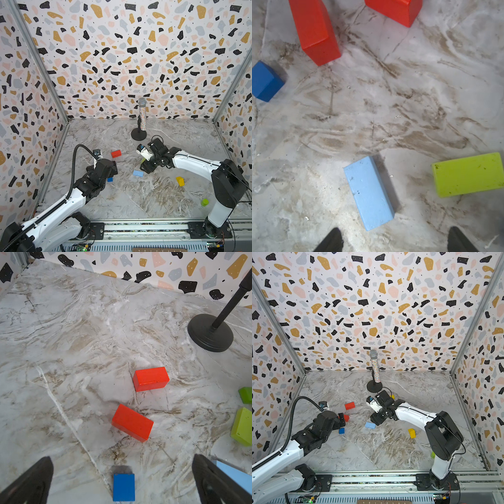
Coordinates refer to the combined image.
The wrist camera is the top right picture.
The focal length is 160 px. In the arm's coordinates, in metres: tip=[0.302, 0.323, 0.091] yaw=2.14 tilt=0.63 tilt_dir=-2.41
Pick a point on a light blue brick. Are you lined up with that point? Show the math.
Light blue brick: pixel (369, 193)
Spot straight below the gripper: (401, 207)
Gap right in the image ≈ -0.030 m
Gap up in the image ≈ 0.016 m
Image right, in the arm's axes = (cos(yaw), sin(yaw)) = (cos(2.14), sin(2.14)) = (-0.539, 0.842)
Image up, in the arm's axes = (-sin(yaw), cos(yaw)) = (-0.842, -0.539)
Move = gap right × image right + gap up × image up = -0.030 × (-0.539, 0.842) + 0.016 × (-0.842, -0.539) = (0.003, -0.034) m
New position = tip + move = (0.302, 0.323) + (0.003, -0.034) = (0.305, 0.289) m
Distance to move = √(0.003² + (-0.034)²) = 0.034 m
Lined up (within 0.02 m)? 0.034 ≥ 0.02, so no
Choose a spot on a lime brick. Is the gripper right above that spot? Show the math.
Lime brick: pixel (469, 174)
Spot straight below the gripper: (401, 207)
Gap right in the image ≈ 0.063 m
Gap up in the image ≈ 0.032 m
Image right, in the arm's axes = (cos(yaw), sin(yaw)) = (cos(2.14), sin(2.14)) = (-0.539, 0.842)
Image up, in the arm's axes = (-sin(yaw), cos(yaw)) = (-0.842, -0.539)
Move = gap right × image right + gap up × image up = 0.063 × (-0.539, 0.842) + 0.032 × (-0.842, -0.539) = (-0.061, 0.036) m
New position = tip + move = (0.302, 0.323) + (-0.061, 0.036) = (0.241, 0.359) m
Distance to move = √((-0.061)² + 0.036²) = 0.071 m
Lined up (within 0.02 m)? 0.071 ≥ 0.02, so no
